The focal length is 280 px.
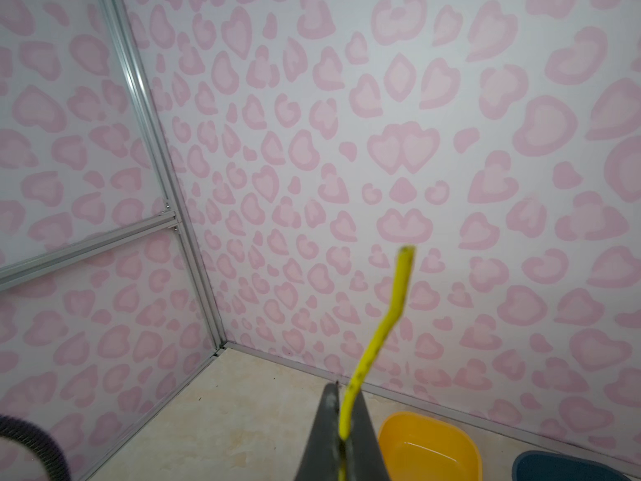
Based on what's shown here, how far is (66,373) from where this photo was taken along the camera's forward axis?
2.020ft

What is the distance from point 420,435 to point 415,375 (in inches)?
4.70

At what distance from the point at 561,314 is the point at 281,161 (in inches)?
22.10

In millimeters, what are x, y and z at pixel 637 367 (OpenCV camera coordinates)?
(483, 181, 386)

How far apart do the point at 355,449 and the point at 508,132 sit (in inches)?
17.74

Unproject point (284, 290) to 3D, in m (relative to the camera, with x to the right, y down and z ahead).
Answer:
(-0.087, 0.118, 0.709)

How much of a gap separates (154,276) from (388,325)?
81.7 cm

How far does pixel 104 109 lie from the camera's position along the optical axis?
0.642 metres

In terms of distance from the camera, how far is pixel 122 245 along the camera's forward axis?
687mm

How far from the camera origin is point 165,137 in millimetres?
722

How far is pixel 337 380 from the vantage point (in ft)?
2.235

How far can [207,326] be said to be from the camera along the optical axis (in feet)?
2.910

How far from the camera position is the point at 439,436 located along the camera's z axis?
1.563 feet

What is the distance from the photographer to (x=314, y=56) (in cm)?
48.3

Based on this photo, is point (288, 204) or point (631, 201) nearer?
point (631, 201)

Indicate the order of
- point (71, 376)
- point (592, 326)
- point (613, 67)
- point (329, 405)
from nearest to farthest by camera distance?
1. point (329, 405)
2. point (613, 67)
3. point (592, 326)
4. point (71, 376)

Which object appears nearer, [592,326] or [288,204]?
[592,326]

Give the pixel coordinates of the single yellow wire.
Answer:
[378, 335]
